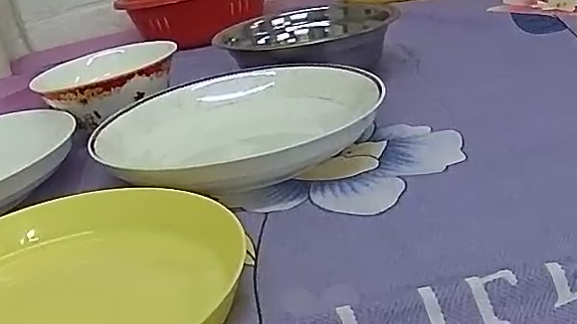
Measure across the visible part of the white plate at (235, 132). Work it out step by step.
Actual span ≈ 16.5 cm
Edges: (96, 160), (380, 103)
Apparent span = √((380 − 96)² + (160 − 103)²) = 290 px
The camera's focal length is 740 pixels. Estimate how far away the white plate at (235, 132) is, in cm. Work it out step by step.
Distance = focal length × actual span / apparent span = 740 × 16.5 / 290 = 42.1 cm
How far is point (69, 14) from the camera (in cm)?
90.7
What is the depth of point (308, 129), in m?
0.435
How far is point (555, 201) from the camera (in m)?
0.307
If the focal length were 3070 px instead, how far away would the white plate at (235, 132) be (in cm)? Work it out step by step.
Distance = focal length × actual span / apparent span = 3070 × 16.5 / 290 = 174.7 cm
